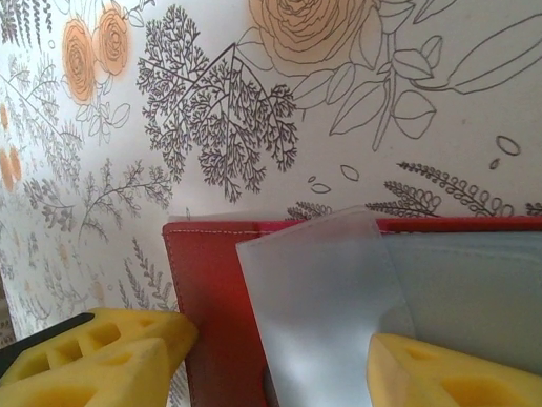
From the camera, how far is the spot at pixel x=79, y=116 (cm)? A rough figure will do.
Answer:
It's about 21 cm away.
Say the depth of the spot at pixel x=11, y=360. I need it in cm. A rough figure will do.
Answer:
I'd say 14 cm.
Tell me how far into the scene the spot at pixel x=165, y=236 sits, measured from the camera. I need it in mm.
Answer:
It's about 163 mm away.
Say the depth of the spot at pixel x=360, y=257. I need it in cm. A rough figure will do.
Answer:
That's 9 cm.
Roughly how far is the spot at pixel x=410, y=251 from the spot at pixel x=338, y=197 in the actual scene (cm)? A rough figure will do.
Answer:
Somewhere around 2 cm.
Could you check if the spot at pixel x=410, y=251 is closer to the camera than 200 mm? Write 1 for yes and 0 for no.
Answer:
1
